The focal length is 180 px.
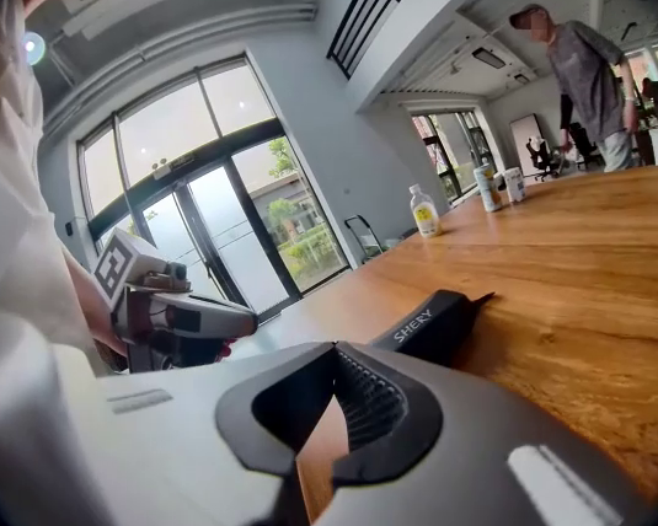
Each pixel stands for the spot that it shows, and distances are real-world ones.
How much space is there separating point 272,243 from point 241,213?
640 mm

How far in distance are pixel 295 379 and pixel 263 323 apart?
2920 mm

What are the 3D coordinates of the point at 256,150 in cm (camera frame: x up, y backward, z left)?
(173.5, -252.2, 114.3)

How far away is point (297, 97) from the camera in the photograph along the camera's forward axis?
88.99 inches

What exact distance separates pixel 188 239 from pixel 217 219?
19.62 inches

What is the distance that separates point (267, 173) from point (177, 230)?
1.574m

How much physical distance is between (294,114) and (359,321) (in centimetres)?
309.6

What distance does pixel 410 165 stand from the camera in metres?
2.853

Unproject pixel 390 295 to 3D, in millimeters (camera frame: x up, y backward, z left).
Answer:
(-65, -356, -121)

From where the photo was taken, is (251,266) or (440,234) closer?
(440,234)

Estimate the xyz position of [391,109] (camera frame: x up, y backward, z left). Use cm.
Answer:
(278.2, -268.2, -113.1)

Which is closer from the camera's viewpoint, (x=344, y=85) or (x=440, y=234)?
(x=440, y=234)

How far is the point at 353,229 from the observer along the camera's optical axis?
2659 mm

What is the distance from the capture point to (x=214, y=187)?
2.369 m

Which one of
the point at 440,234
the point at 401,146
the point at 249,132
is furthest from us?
the point at 401,146

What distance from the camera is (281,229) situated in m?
2.785

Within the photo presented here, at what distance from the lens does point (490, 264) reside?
0.261 m

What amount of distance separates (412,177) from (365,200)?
105.6cm

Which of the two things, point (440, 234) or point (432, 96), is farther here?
point (432, 96)

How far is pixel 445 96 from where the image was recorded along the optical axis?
2894 mm

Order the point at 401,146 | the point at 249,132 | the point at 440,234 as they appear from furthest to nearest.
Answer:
the point at 401,146, the point at 249,132, the point at 440,234

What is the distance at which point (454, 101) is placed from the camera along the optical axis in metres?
2.925

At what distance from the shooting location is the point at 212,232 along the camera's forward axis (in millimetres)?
2425
